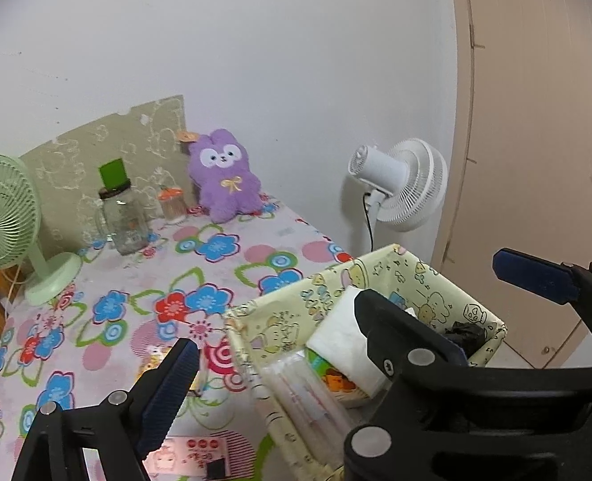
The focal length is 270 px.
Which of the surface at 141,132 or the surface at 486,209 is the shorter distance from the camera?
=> The surface at 141,132.
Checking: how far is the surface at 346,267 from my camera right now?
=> 0.254 m.
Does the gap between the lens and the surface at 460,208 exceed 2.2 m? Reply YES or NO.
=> NO.
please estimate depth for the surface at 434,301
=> 0.239 m.
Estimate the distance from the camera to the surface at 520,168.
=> 0.748 m.
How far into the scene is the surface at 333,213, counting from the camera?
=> 0.914 m.
